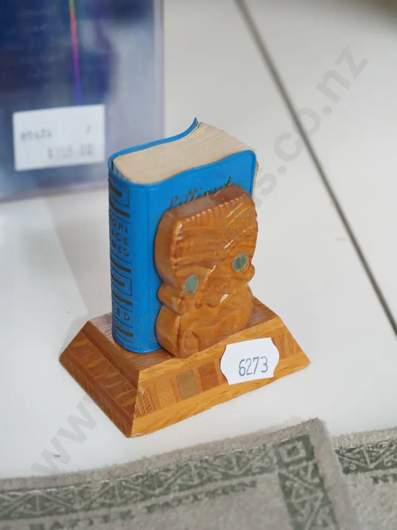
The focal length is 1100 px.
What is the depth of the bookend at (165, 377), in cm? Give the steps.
Endpoints: (85, 392), (274, 313)
True span ~ 5.9 cm
Span in pixels = sqrt((274 - 85)**2 + (392 - 313)**2) = 205 px
Depth = focal length * true span / span in pixels = 1100 * 5.9 / 205 = 31.7 cm
